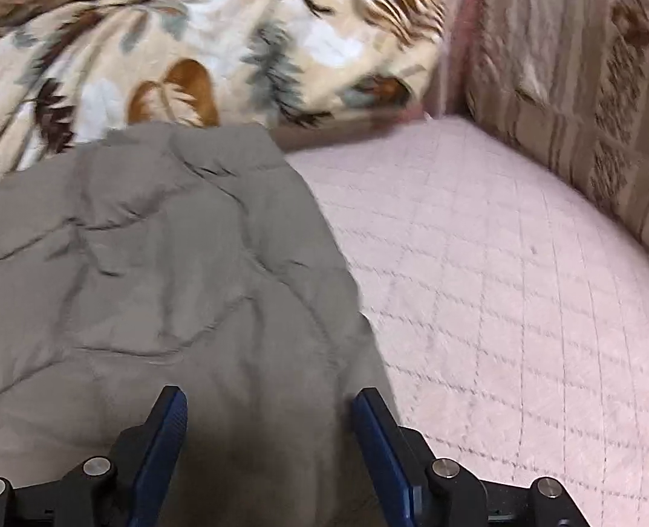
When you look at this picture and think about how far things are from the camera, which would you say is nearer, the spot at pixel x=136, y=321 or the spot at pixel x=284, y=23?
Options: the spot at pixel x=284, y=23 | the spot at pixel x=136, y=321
the spot at pixel x=136, y=321
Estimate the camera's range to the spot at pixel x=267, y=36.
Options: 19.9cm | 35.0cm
35.0cm
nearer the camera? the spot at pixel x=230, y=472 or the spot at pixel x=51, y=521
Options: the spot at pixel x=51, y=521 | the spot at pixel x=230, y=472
the spot at pixel x=51, y=521
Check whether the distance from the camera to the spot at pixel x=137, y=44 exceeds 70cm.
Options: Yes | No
No
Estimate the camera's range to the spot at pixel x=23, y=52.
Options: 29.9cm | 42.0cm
29.9cm
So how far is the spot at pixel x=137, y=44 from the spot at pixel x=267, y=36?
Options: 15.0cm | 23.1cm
15.0cm
